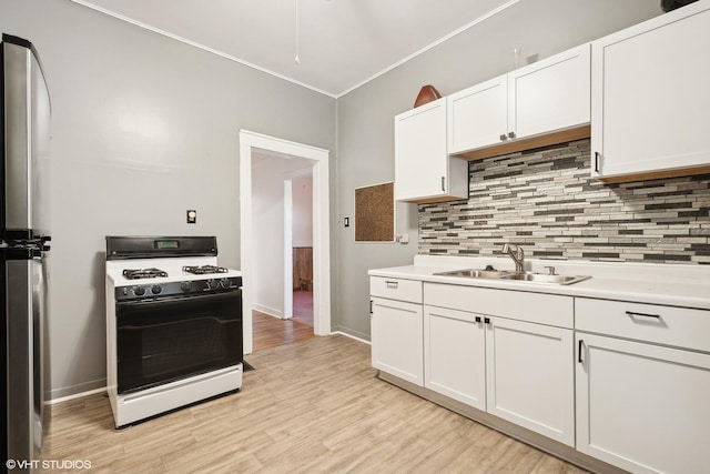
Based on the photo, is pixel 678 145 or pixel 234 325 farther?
pixel 234 325

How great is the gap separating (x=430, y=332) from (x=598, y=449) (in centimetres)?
97

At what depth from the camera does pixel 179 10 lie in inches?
94.6

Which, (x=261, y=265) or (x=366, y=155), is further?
(x=261, y=265)

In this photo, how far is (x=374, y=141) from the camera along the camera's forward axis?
11.2 ft

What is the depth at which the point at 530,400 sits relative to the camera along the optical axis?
1673 mm

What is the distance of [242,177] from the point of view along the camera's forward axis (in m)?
3.07

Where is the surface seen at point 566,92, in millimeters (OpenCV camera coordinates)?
(1202, -820, 1814)

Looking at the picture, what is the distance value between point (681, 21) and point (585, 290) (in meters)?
1.31

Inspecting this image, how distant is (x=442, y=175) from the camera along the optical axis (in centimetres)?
242

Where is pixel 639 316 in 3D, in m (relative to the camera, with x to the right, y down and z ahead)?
(1.20, 0.34, 1.35)

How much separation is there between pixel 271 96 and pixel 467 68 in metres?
1.92

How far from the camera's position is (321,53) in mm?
2984

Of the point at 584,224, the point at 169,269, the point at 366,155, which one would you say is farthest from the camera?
the point at 366,155

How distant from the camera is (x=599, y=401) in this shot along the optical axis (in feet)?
4.78

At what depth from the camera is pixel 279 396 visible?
2.30 metres

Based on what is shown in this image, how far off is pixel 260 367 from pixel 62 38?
113 inches

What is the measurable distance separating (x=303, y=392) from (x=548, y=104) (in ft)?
8.23

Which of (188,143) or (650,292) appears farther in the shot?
(188,143)

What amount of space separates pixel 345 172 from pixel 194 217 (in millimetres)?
1718

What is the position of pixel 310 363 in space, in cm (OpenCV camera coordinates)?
(-41, 115, 291)

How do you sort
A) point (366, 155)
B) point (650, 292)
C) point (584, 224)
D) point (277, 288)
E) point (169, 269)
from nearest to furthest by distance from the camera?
point (650, 292) → point (584, 224) → point (169, 269) → point (366, 155) → point (277, 288)

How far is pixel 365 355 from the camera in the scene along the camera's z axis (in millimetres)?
3105
